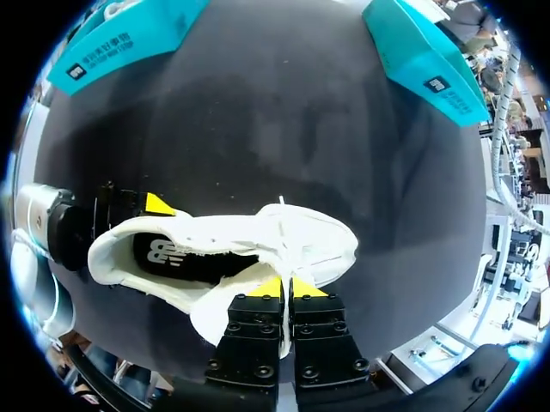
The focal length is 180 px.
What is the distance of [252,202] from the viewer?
0.222 meters

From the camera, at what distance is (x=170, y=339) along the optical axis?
203mm

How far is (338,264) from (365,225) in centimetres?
11.8

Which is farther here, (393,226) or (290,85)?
(393,226)

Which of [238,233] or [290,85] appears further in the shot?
[290,85]

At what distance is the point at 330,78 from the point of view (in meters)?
0.233

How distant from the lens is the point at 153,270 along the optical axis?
0.160 meters

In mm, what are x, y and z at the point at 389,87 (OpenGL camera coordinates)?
(208, 253, -259)

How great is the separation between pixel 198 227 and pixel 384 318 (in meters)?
0.376

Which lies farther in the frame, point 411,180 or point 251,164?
point 411,180

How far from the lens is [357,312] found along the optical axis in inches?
10.54

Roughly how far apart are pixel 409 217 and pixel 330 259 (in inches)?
8.69

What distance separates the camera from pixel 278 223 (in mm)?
143

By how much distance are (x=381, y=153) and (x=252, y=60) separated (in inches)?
10.19

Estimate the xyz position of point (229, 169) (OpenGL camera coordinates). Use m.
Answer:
(-0.073, 0.052, -0.213)

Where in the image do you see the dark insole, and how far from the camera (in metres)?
[184, 257], 0.173 metres

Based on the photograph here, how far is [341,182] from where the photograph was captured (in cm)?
24.5

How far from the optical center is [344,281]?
0.256 meters
